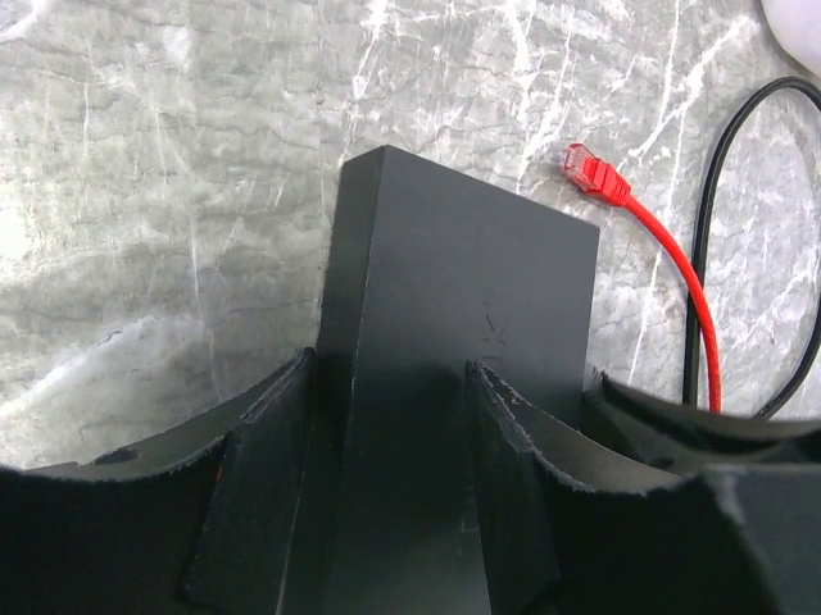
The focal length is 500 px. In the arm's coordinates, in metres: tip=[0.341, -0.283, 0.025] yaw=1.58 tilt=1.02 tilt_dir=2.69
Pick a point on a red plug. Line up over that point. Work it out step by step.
Red plug: pixel (592, 173)
Going straight down, the gripper lands at: (388, 370)
Offset right in the image ≈ 0.102 m
Offset up in the image ≈ 0.076 m
Image right, in the arm's axes = (cos(yaw), sin(yaw)) = (cos(1.58), sin(1.58)) = (-0.009, 1.000)
Image up, in the arm's axes = (-sin(yaw), cos(yaw)) = (-1.000, -0.009)
Move = offset right × image right + offset up × image up = 0.102 × (-0.009, 1.000) + 0.076 × (-1.000, -0.009) = (-0.077, 0.101) m
Goal = tip + move = (0.341, -0.283) + (-0.077, 0.101) = (0.264, -0.182) m
Length of the move = √((-0.077)² + 0.101²) = 0.127 m
Lined up before the move (within 0.02 m)? 0.127 ≥ 0.02, so no
